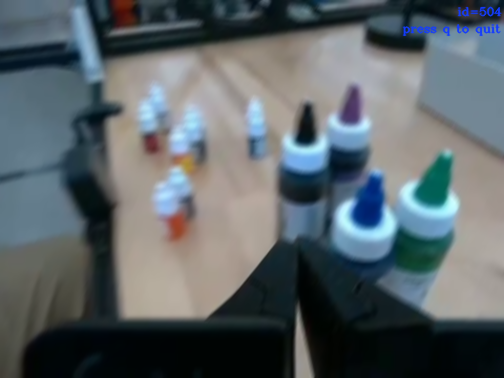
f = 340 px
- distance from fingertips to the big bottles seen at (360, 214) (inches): 2.0
